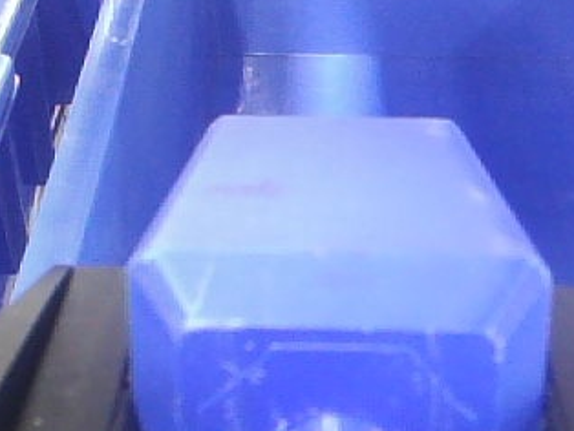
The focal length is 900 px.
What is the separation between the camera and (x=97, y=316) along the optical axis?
10.8 centimetres

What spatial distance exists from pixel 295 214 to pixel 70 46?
0.414m

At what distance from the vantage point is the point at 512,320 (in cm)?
8.4

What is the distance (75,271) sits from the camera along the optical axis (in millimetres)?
118

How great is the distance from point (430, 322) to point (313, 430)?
0.050 ft

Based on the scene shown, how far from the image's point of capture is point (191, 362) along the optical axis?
3.28 inches

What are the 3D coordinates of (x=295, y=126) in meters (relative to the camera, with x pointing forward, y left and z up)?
(0.136, -0.001, 0.013)

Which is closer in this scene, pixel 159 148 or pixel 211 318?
pixel 211 318

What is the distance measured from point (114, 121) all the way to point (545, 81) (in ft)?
1.194

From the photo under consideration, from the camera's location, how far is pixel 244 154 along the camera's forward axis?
122 millimetres

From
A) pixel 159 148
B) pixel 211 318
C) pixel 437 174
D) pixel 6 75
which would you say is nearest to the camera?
pixel 211 318

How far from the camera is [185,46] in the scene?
0.487 metres

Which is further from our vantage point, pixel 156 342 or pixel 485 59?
pixel 485 59

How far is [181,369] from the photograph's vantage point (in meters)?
0.084

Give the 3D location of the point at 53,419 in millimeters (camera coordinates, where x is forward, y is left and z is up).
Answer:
(91, 23, -20)

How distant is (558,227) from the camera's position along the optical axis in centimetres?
52.3

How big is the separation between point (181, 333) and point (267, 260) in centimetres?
1.1

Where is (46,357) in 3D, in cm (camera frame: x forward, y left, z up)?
(10.1, 2.6, -1.5)

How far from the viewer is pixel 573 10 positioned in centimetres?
59.8

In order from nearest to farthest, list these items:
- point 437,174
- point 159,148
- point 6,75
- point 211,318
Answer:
point 211,318 → point 437,174 → point 6,75 → point 159,148

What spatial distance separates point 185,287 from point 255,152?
4.1 cm

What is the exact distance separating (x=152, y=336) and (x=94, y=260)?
238mm
